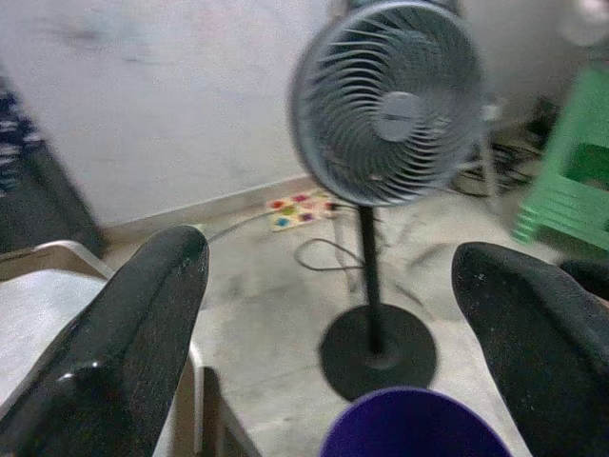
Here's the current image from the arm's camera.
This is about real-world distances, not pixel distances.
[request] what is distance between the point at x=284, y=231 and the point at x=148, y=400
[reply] roughly 1.328 m
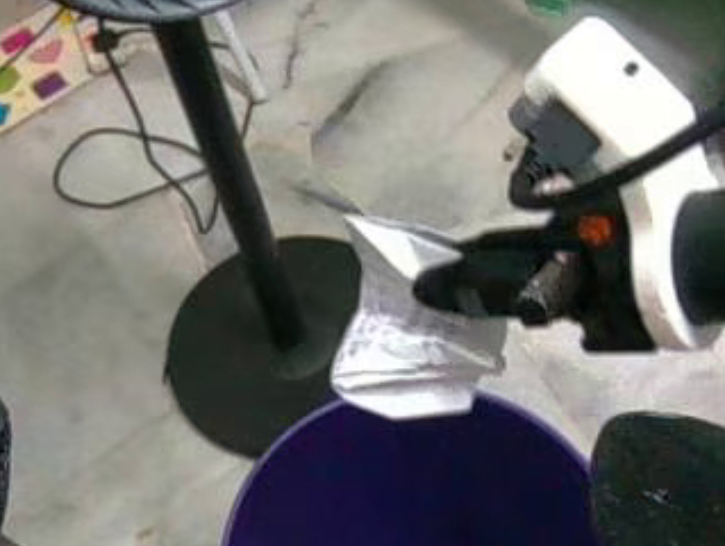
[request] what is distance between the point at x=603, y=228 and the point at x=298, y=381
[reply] roughly 0.690 m
